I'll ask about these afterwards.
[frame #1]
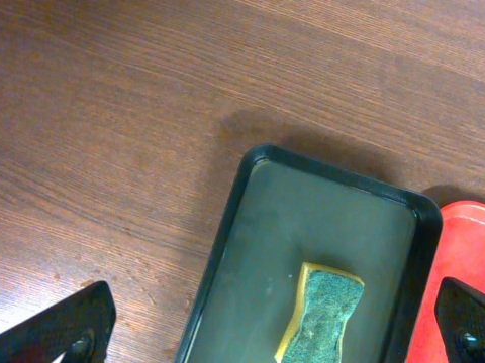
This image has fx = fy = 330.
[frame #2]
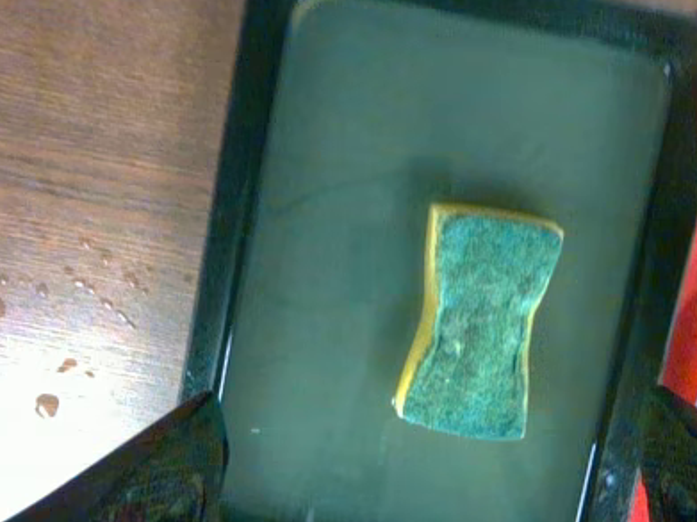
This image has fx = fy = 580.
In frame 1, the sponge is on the right.
